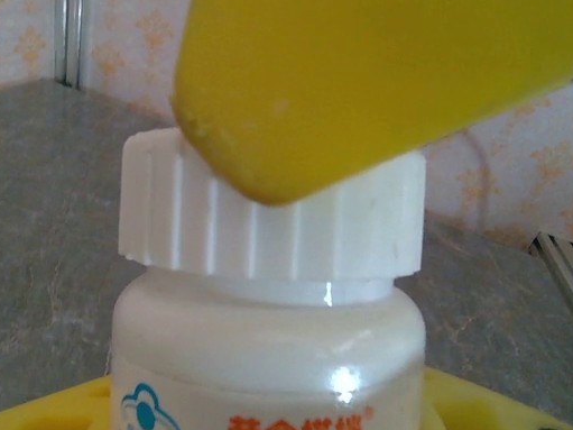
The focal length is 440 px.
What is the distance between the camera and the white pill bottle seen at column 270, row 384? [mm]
Its depth is about 51 millimeters.
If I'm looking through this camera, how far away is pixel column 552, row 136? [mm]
It's roughly 572 millimeters from the lens.
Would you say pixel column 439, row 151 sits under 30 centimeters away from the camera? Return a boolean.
False
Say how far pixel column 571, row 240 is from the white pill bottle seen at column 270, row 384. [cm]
Around 69.5 centimeters, point to point.
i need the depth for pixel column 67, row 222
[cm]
35.3 centimeters or so.
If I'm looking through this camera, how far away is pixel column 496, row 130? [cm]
That's 58.3 centimeters.
